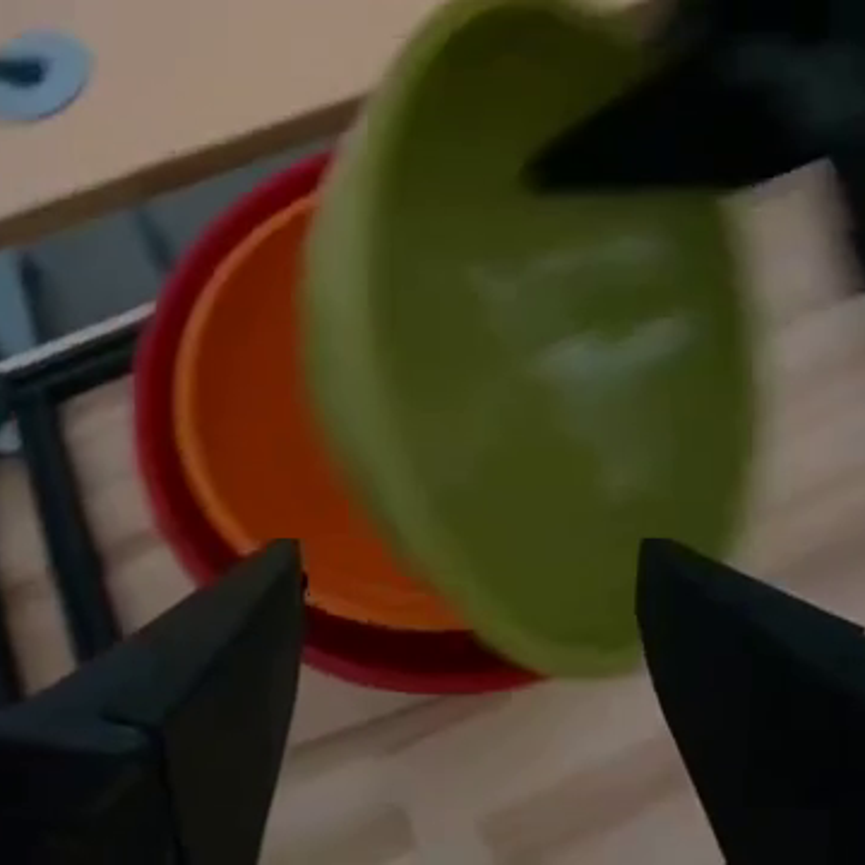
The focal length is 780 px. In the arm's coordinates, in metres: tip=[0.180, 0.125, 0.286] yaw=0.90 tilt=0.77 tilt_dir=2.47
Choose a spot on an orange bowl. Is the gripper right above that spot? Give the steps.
Orange bowl: at (246, 414)
Spot straight below the gripper: (437, 727)
Offset right in the picture ≈ -0.087 m
Offset up in the picture ≈ 0.129 m
Picture right, in the arm's axes = (cos(yaw), sin(yaw)) = (cos(0.90), sin(0.90)) = (0.622, 0.783)
Picture up, in the arm's axes = (-sin(yaw), cos(yaw)) = (-0.783, 0.622)
Move = offset right × picture right + offset up × picture up = -0.087 × (0.622, 0.783) + 0.129 × (-0.783, 0.622) = (-0.155, 0.012) m
Target = tip + move = (0.180, 0.125) + (-0.155, 0.012) = (0.025, 0.137) m
Length of the move = √((-0.155)² + 0.012²) = 0.155 m
Lined up (within 0.02 m)? 0.155 ≥ 0.02, so no
